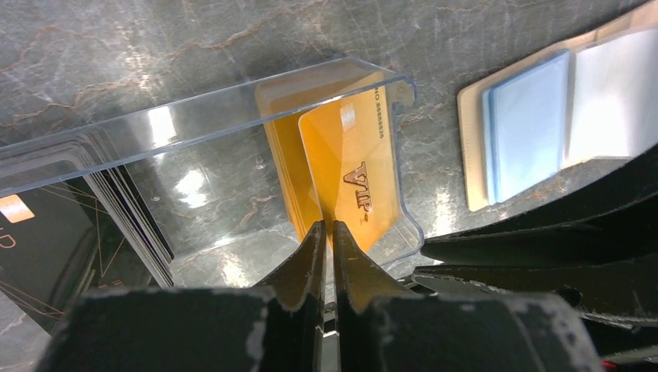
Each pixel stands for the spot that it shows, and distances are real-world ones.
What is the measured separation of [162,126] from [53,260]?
0.249 feet

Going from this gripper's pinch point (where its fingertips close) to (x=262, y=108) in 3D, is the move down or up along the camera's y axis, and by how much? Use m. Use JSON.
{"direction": "up", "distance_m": 0.055}

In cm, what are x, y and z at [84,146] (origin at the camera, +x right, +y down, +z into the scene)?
(-11.6, -1.9, 15.4)

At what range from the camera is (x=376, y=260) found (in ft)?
0.863

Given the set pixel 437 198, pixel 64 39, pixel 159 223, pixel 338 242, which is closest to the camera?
pixel 338 242

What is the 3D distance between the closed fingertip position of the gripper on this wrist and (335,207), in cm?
1.0

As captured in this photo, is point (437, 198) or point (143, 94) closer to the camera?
point (143, 94)

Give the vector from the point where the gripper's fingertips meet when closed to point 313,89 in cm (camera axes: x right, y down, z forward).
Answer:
(-0.8, -6.3, 0.3)

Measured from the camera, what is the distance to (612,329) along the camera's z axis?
0.122m

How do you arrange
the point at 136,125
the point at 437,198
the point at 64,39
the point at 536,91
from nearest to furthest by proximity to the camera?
the point at 64,39 → the point at 136,125 → the point at 536,91 → the point at 437,198

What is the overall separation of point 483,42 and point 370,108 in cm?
10.4

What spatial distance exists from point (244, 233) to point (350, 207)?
0.088 meters

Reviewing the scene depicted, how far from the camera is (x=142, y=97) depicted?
161mm

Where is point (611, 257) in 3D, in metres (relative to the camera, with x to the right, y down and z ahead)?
(0.110, 0.028, 0.132)

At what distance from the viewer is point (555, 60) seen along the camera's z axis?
0.212 metres

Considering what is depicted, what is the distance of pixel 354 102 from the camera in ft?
0.475

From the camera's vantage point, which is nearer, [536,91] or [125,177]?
[125,177]

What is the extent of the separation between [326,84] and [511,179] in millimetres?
169

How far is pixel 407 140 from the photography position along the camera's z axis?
0.219 meters

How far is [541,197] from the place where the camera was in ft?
0.943

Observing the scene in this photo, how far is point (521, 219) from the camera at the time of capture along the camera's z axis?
0.504ft

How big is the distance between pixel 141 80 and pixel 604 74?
0.279m

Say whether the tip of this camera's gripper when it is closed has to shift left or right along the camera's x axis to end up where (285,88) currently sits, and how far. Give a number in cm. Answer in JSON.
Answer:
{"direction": "left", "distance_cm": 2.1}

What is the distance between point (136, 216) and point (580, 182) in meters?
0.343

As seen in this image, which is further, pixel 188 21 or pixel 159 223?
pixel 159 223

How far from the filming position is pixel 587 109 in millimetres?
237

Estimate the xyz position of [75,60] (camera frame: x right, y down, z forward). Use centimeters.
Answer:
(-11.4, -5.6, 14.7)
